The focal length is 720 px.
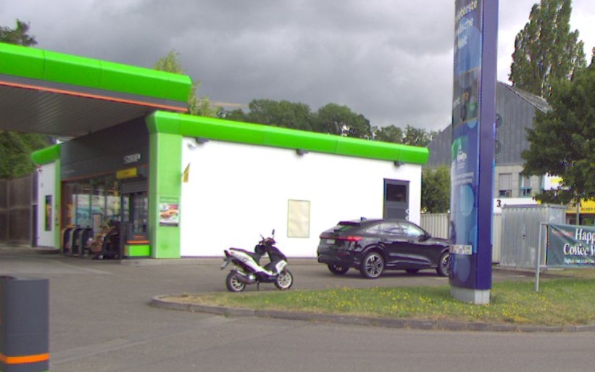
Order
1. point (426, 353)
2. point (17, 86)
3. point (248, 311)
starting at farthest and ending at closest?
point (17, 86) → point (248, 311) → point (426, 353)

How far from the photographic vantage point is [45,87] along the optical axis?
2050 centimetres

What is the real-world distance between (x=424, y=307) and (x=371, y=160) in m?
13.9

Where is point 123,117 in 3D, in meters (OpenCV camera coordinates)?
(-5.54, -2.10, 24.94)

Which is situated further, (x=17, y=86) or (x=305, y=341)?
(x=17, y=86)

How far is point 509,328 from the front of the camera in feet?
39.2

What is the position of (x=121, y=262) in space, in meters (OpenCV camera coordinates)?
(-4.95, 2.15, 21.49)

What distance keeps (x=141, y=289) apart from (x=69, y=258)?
10479 mm

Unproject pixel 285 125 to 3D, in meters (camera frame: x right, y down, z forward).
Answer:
(-0.33, -1.90, 24.47)

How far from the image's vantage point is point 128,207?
2412cm

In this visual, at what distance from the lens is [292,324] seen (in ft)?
37.0

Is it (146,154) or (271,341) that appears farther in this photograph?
(146,154)

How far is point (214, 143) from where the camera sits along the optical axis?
906 inches

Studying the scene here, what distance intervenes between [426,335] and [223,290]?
4542 millimetres

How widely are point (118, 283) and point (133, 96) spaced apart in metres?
7.23

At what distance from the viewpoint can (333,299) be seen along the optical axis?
12749mm

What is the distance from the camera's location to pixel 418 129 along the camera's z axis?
2824 inches

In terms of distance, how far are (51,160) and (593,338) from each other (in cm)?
2642

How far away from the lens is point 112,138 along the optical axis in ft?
83.1

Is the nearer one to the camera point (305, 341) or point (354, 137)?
point (305, 341)

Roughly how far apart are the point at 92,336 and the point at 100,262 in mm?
12632

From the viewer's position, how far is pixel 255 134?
2353 centimetres

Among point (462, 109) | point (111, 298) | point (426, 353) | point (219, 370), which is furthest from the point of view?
point (462, 109)
